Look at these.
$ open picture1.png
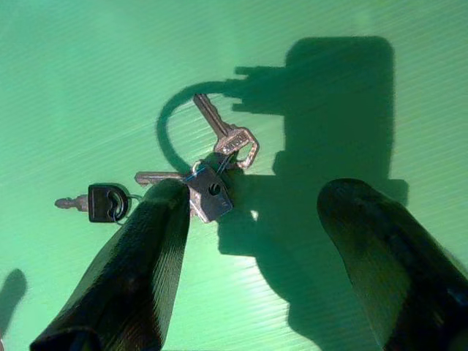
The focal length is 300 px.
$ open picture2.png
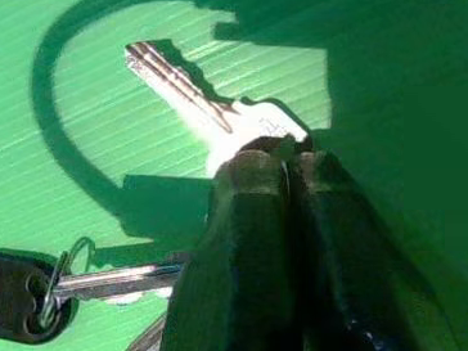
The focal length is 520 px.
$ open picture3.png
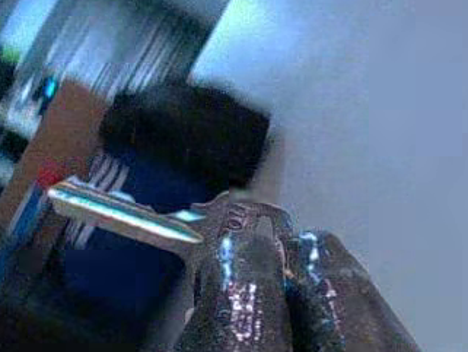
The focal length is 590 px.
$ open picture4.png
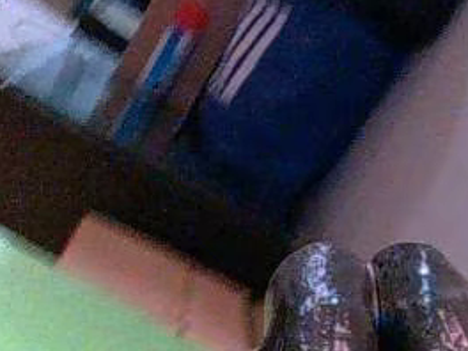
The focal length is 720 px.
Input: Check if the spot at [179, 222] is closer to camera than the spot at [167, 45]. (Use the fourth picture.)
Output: Yep.
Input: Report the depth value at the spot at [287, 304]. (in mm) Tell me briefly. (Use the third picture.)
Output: Around 74 millimeters.
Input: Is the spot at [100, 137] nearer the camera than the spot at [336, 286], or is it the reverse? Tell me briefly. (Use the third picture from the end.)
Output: The spot at [336, 286] is nearer.
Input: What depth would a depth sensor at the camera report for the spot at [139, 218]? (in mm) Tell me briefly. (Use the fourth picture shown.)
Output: It's 929 millimeters away.
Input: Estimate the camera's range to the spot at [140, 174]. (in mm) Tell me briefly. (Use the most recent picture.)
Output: Depth: 917 millimeters.
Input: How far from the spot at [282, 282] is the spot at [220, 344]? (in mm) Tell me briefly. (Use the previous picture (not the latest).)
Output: Around 16 millimeters, point to point.
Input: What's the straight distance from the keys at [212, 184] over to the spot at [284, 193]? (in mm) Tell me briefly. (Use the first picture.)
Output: Best guess: 33 millimeters.
